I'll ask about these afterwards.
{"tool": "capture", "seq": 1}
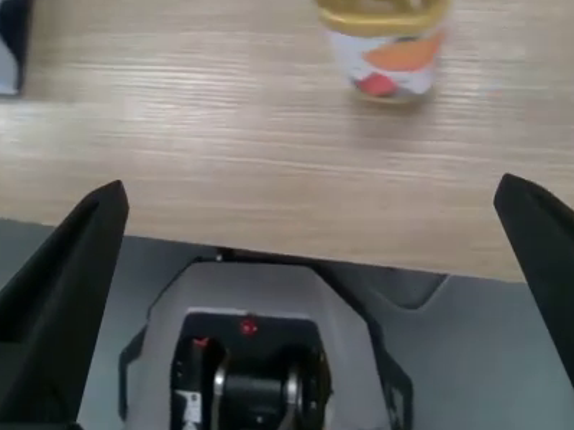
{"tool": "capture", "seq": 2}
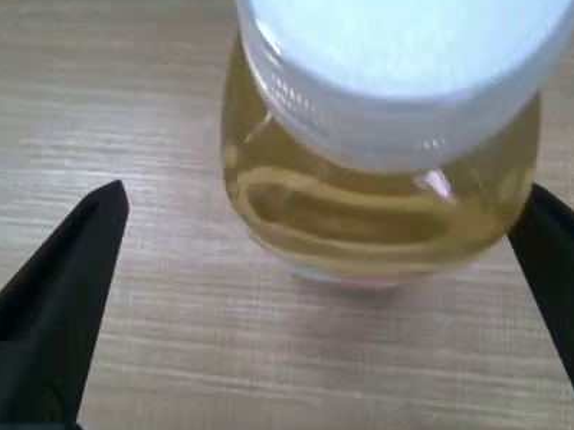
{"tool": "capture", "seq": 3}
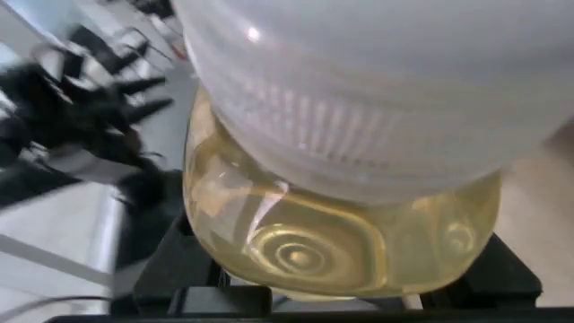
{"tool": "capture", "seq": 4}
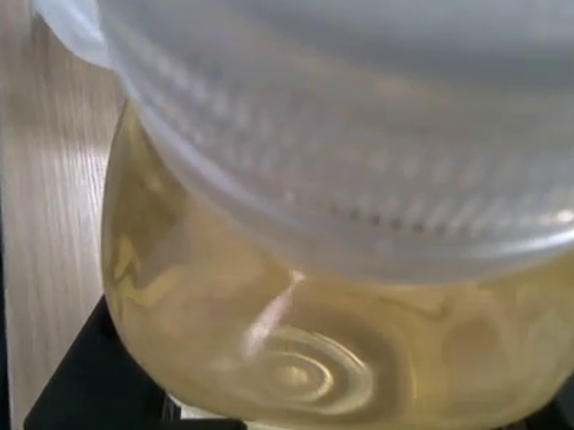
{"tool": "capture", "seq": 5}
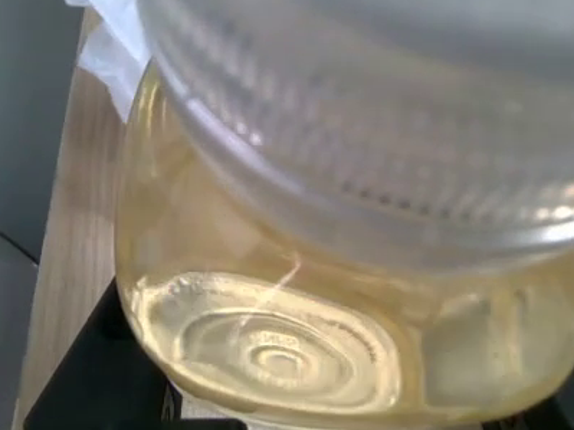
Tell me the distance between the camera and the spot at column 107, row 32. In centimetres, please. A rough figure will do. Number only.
26

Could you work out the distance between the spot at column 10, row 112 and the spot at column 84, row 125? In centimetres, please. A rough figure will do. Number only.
94

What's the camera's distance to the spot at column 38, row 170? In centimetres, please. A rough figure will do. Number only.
108

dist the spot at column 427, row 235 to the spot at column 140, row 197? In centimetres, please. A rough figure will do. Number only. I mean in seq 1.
23

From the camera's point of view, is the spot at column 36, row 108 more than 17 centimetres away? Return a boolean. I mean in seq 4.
True

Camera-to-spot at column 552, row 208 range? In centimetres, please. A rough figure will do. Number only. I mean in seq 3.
37

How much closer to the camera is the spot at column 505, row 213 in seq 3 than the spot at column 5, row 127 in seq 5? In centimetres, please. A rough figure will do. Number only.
71

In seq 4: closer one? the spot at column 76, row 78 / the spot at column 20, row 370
spot at column 20, row 370

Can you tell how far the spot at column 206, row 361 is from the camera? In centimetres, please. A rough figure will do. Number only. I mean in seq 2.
23

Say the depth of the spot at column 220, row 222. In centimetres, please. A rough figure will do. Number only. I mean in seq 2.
24

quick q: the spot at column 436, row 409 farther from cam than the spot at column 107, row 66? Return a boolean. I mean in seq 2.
False

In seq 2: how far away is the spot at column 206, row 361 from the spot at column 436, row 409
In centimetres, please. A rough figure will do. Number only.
11

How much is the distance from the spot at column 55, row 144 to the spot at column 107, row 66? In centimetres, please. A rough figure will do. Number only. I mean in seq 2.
5

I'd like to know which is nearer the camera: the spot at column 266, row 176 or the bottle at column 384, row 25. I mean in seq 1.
bottle at column 384, row 25

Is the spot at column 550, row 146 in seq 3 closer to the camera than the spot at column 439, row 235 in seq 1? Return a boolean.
False

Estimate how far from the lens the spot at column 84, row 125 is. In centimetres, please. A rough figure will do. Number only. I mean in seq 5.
36

